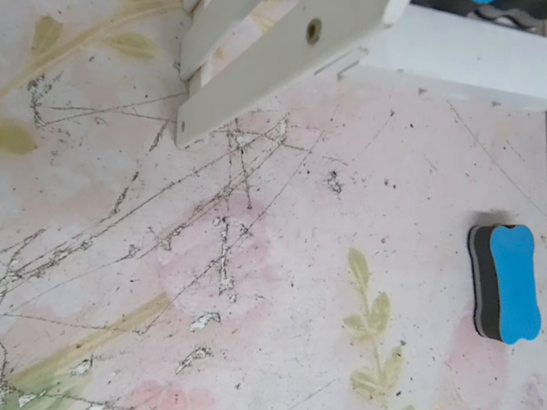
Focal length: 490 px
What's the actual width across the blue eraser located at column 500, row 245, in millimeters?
39

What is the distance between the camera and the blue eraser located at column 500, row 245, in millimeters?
318

